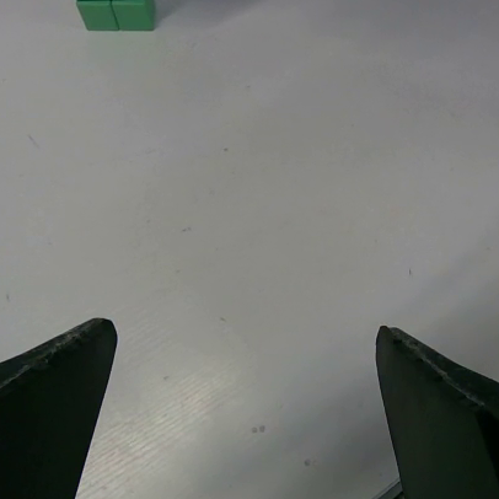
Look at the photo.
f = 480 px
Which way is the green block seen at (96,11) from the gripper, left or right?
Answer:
left
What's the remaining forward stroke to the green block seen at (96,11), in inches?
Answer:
14.0
